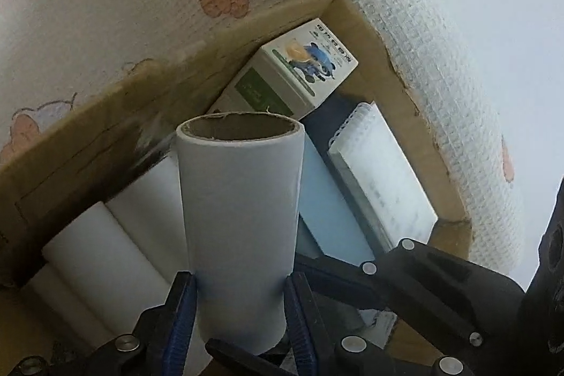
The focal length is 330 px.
Tell me how wide the white roll near x=241, y=163 is.
(A) 5 centimeters
(B) 4 centimeters
(B)

How far does the white roll near x=241, y=163 extend at its longest?
(A) 9 centimeters
(B) 18 centimeters
(A)

From the camera, how far is the white roll near x=241, y=163?
(A) 9 centimeters
(B) 6 centimeters
(A)

